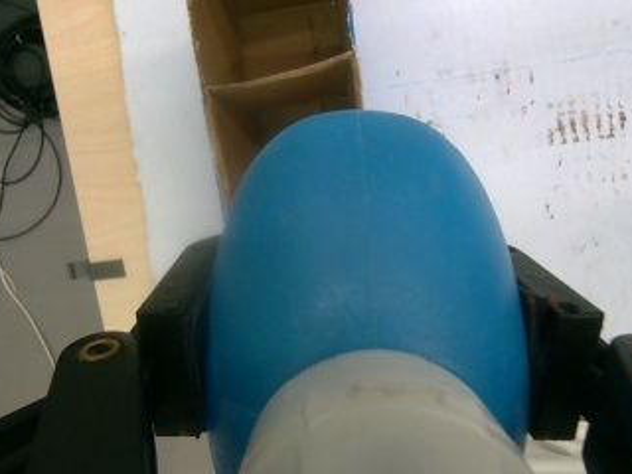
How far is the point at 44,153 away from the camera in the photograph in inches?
45.16

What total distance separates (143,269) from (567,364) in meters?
0.474

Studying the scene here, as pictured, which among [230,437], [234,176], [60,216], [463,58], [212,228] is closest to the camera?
[230,437]

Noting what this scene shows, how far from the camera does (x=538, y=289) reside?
8.2 centimetres

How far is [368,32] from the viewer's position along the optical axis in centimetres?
41.8

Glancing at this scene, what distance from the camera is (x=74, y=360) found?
0.214 ft

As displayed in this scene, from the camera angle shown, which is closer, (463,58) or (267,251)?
(267,251)

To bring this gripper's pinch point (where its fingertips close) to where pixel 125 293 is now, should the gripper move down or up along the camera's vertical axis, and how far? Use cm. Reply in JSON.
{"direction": "down", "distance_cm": 5.8}

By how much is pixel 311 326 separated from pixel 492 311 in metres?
0.032

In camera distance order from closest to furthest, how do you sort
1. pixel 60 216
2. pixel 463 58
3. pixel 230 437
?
1. pixel 230 437
2. pixel 463 58
3. pixel 60 216

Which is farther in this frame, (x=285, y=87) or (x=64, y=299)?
(x=64, y=299)

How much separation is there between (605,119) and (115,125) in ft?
1.630

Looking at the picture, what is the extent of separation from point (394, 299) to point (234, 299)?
28mm

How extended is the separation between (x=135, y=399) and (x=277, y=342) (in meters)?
0.023

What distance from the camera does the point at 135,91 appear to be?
44.5 cm

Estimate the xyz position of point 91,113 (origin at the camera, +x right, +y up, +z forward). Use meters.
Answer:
(-0.244, 0.135, 0.460)

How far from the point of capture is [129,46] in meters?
0.438

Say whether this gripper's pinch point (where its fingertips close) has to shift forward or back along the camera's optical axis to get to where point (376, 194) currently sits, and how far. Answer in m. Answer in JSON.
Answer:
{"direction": "back", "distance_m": 0.037}

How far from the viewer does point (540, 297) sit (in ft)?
0.260

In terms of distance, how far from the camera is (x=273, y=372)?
0.069 meters

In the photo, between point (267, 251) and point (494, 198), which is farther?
point (494, 198)

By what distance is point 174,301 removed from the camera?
7.6cm

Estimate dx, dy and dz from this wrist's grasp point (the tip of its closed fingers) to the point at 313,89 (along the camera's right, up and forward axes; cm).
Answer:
(-0.9, 12.4, 22.5)

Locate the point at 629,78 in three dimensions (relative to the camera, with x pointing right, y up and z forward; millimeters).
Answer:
(294, 150, 407)

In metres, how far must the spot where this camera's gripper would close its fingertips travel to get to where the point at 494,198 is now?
0.366

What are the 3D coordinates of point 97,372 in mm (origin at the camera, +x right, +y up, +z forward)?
(-33, -20, 63)
